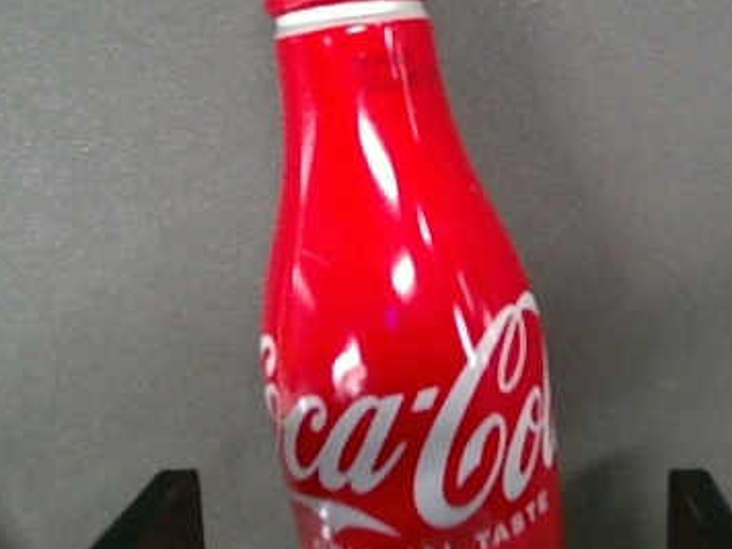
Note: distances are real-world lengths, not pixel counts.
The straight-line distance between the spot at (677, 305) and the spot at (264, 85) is 0.100 metres.
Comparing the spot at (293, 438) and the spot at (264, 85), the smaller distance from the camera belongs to the spot at (293, 438).
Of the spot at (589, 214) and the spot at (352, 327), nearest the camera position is the spot at (352, 327).
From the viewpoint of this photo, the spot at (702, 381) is 0.167 metres away.
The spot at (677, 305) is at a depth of 0.164 metres.
